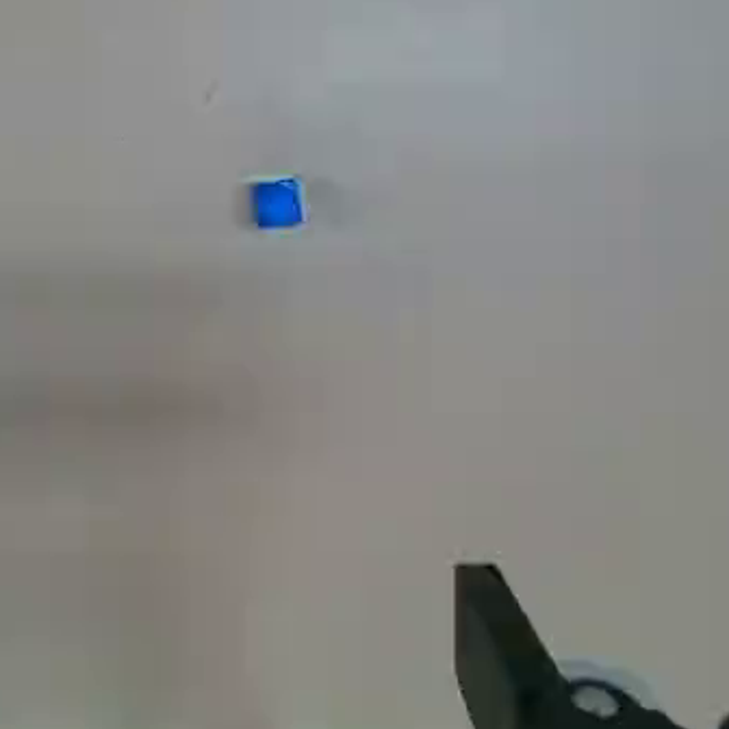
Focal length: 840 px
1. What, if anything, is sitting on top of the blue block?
Nothing
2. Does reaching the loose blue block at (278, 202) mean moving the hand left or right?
right
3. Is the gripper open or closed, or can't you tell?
You can't tell for sure, because only part of the gripper is in view.
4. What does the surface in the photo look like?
It is a plain, smooth, greyish surface.
